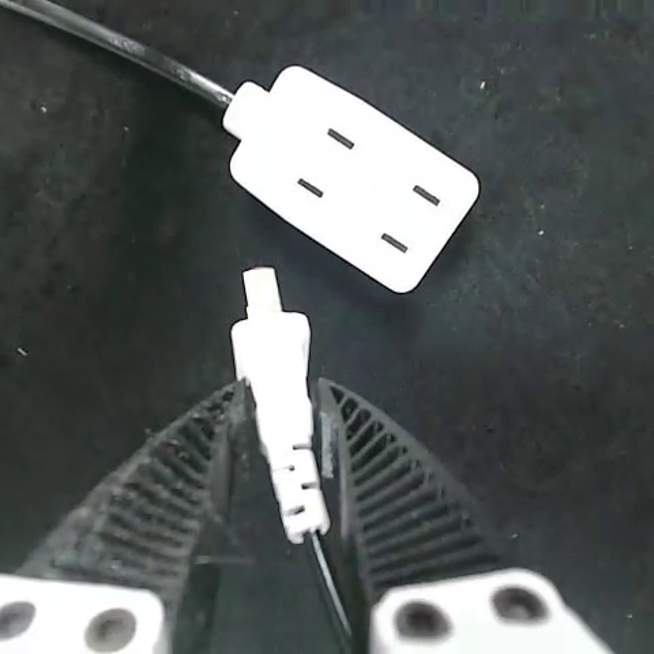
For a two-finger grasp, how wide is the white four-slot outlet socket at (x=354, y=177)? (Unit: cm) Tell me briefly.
Roughly 3.0 cm.
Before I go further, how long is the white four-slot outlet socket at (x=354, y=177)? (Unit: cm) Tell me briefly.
around 5.5 cm
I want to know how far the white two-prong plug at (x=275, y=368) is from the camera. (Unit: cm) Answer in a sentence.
The white two-prong plug at (x=275, y=368) sits about 12.3 cm away.
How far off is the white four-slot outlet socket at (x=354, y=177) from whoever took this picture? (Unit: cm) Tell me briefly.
About 13.0 cm from the camera.
